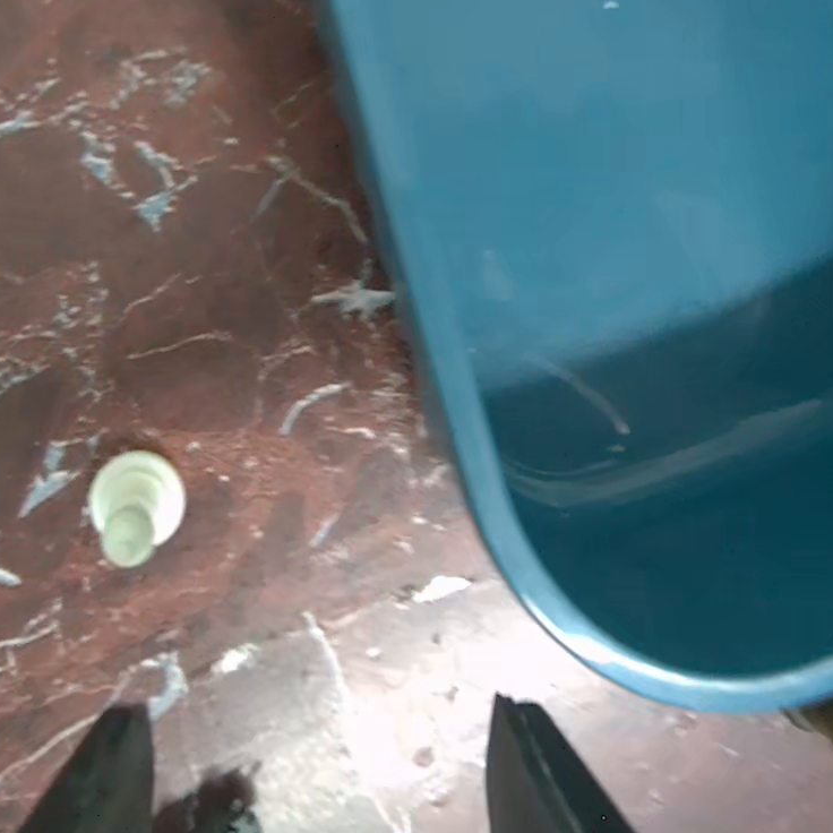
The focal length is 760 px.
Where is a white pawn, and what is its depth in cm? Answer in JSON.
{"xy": [132, 505], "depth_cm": 15.9}
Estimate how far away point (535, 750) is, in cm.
8.2
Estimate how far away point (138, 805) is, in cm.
9.0
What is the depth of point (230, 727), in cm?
17.4
